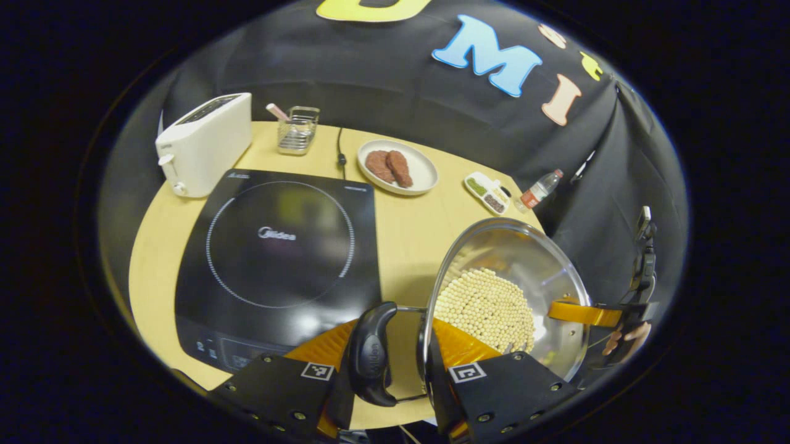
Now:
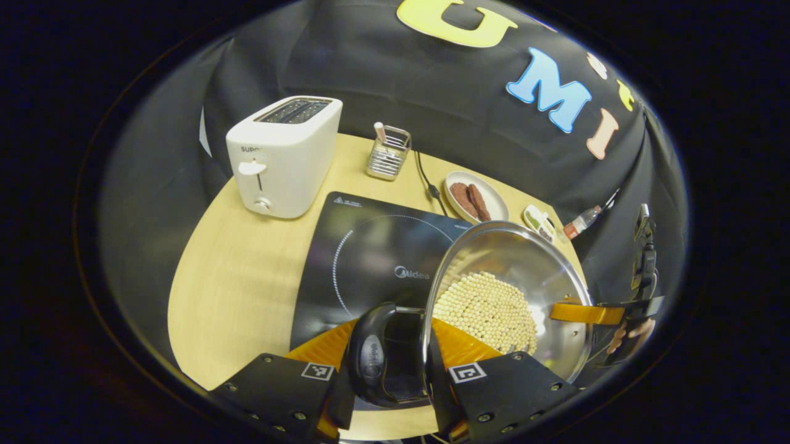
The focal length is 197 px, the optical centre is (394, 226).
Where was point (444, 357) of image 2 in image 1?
on the gripper
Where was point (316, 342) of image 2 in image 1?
on the gripper
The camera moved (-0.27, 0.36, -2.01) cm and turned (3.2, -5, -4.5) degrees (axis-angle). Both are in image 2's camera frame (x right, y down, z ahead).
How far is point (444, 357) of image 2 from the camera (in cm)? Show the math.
Same point in image 1: it moves with the camera, so can't triangulate
Estimated depth ≈ 8.1 cm
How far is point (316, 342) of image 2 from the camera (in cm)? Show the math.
Same point in image 1: it moves with the camera, so can't triangulate
Estimated depth ≈ 9.1 cm
